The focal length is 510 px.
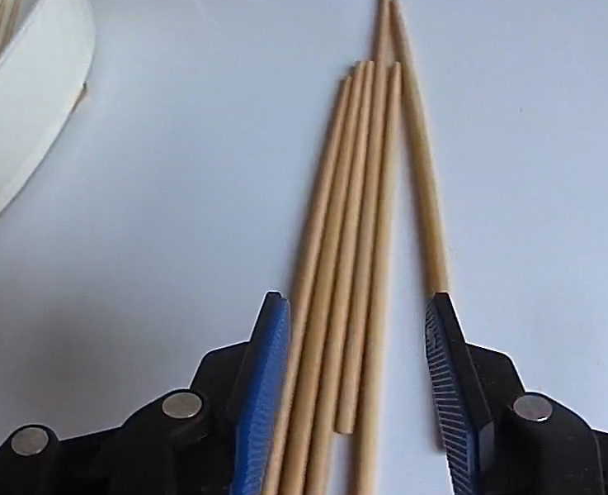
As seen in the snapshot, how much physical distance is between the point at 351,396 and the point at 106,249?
0.479 ft

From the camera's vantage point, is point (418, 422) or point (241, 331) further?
point (241, 331)

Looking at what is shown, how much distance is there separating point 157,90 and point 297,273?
15.4cm

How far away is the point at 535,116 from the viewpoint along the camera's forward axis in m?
0.214

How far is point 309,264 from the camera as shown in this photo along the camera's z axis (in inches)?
8.32

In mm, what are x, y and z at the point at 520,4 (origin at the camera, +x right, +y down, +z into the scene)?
(121, -136, 244)

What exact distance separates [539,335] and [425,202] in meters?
0.073

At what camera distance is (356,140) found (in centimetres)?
23.0

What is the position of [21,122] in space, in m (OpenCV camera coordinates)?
(-0.162, -0.065, 0.250)

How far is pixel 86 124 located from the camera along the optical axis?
29.4 centimetres

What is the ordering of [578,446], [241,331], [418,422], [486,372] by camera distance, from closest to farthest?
1. [578,446]
2. [486,372]
3. [418,422]
4. [241,331]

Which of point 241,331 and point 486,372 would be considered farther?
point 241,331

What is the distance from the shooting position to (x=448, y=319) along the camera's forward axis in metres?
0.108

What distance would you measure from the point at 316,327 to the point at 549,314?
92mm

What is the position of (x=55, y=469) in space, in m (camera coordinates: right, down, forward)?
(-0.041, 0.037, 0.070)

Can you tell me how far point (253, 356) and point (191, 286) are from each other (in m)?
0.134

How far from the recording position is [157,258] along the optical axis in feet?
0.781

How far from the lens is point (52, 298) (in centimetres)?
24.6

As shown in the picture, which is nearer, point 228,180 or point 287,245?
point 287,245

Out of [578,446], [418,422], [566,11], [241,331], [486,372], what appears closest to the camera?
[578,446]

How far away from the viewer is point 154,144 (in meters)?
0.269

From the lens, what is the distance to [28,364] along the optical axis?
0.768 feet

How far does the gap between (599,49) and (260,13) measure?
203 millimetres
